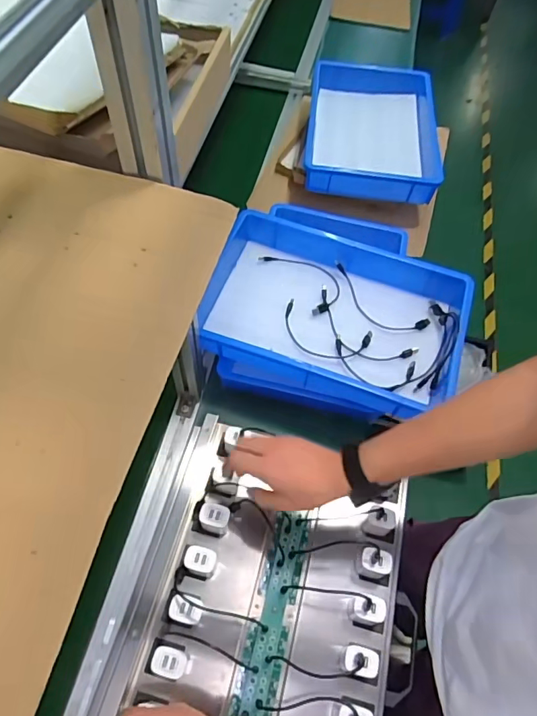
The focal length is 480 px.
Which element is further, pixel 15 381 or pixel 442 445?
pixel 442 445

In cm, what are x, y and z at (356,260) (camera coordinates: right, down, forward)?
(16.2, -18.0, 89.0)

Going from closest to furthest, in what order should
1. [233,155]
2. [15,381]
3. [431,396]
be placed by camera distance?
[15,381]
[431,396]
[233,155]

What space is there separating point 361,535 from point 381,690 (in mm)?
190

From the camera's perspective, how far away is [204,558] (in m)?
0.640

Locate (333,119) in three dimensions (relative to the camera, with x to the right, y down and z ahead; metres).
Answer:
(0.165, -0.607, 1.227)

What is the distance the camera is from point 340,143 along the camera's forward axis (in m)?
1.277

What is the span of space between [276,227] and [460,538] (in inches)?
23.45

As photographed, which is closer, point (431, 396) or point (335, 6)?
point (431, 396)

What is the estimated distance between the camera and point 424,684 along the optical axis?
70.5 cm

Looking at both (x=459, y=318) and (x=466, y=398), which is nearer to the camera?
(x=466, y=398)

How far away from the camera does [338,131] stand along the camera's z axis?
1.246 metres

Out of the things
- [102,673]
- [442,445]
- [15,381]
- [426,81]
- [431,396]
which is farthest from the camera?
[426,81]

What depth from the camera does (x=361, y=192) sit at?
1.048m

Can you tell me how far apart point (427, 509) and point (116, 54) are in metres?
0.867

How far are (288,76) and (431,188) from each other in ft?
2.113

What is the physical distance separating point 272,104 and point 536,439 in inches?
50.22

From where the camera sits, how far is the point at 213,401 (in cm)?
84.4

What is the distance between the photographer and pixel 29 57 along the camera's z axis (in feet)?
0.700

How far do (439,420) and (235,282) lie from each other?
0.490m

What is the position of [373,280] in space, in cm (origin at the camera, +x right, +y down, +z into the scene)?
(19.6, -14.4, 90.2)

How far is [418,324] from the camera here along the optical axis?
85.6 centimetres

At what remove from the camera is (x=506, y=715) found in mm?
404
